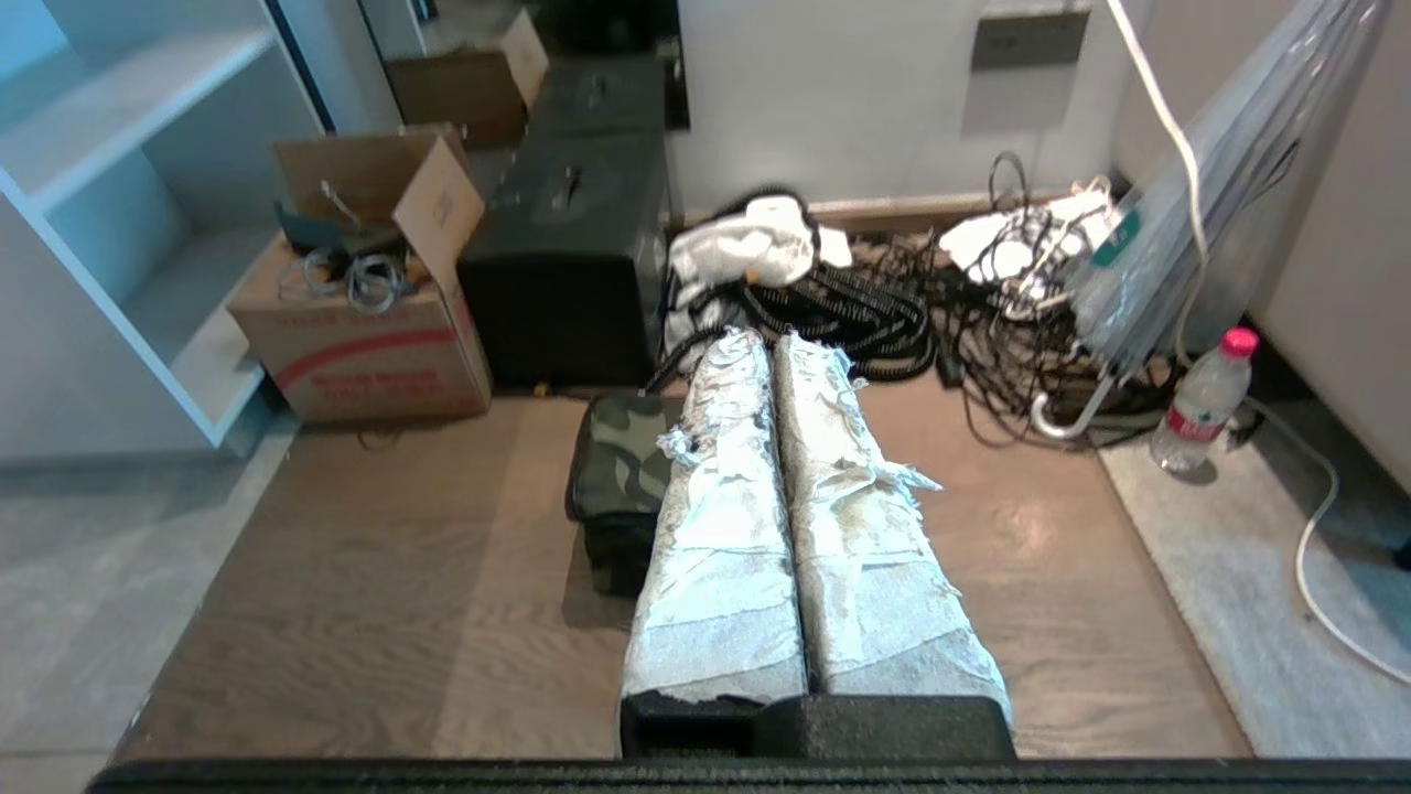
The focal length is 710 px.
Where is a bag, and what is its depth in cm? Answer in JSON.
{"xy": [620, 472], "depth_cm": 79.0}
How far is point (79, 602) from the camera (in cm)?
92.4
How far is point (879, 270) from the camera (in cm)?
130.2
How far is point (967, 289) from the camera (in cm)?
118.1
